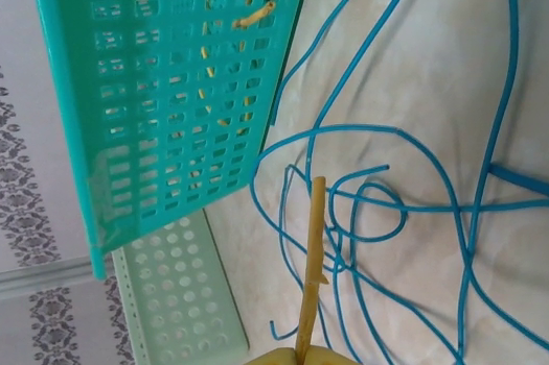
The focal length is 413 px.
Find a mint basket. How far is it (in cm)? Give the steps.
Pixel: (179, 304)
Opposite edges: (127, 324), (230, 289)
Size in pixels = √((230 - 127)² + (324 - 289)²) = 109 px
Real size ≈ 8.9 cm
Depth = focal length × real size / size in pixels = 413 × 8.9 / 109 = 33.7 cm
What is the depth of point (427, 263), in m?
0.146
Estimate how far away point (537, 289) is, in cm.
11.0
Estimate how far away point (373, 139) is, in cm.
16.0
